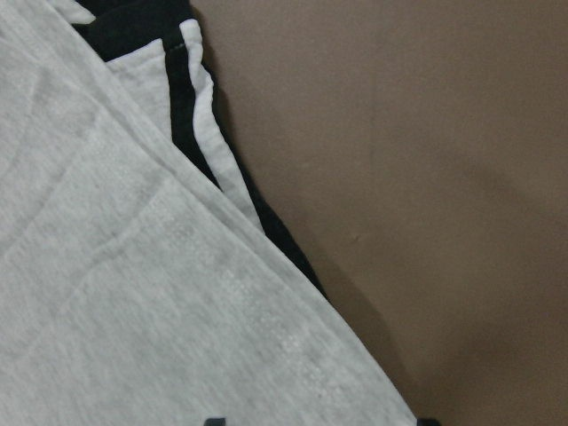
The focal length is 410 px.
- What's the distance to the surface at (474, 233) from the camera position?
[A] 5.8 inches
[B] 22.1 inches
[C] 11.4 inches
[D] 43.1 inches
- A
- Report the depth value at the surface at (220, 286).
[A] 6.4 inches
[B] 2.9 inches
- A
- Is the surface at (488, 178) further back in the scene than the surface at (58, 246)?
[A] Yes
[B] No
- B
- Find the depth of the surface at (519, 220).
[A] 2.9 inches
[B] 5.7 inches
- B
